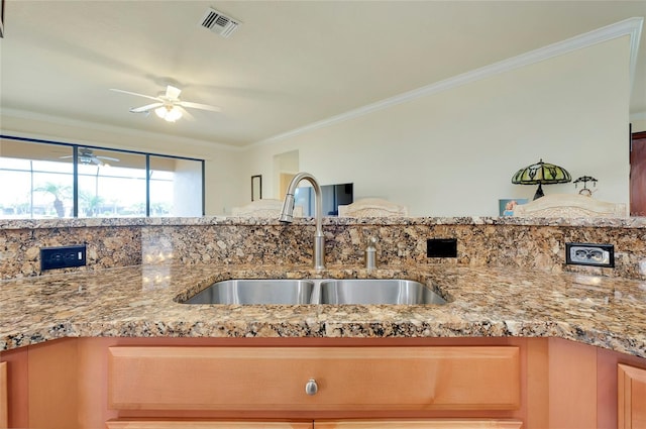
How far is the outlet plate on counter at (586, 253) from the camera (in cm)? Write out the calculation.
Opposite edges: (565, 254), (614, 256)
Actual span ≈ 16.3 cm
Span in the image = √((614 − 565)² + (256 − 254)²) = 49 px
Focal length ≈ 280 px
Depth = focal length × actual span ÷ span in the image = 280 × 16.3 ÷ 49 = 93.1 cm
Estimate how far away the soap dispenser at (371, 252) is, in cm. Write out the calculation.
Opposite edges: (371, 236), (370, 271)
Actual span ≈ 13.1 cm
Span in the image = √((371 − 370)² + (271 − 236)²) = 35 px
Depth = focal length × actual span ÷ span in the image = 280 × 13.1 ÷ 35 = 104.8 cm
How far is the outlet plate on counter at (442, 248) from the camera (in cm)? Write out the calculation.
Opposite edges: (426, 248), (457, 248)
Actual span ≈ 12.2 cm
Span in the image = 457 − 426 = 31 px
Depth = focal length × actual span ÷ span in the image = 280 × 12.2 ÷ 31 = 110.2 cm
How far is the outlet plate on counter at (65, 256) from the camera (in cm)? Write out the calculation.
Opposite edges: (39, 260), (86, 255)
Actual span ≈ 16.3 cm
Span in the image = √((86 − 39)² + (260 − 255)²) = 47 px
Depth = focal length × actual span ÷ span in the image = 280 × 16.3 ÷ 47 = 97.1 cm
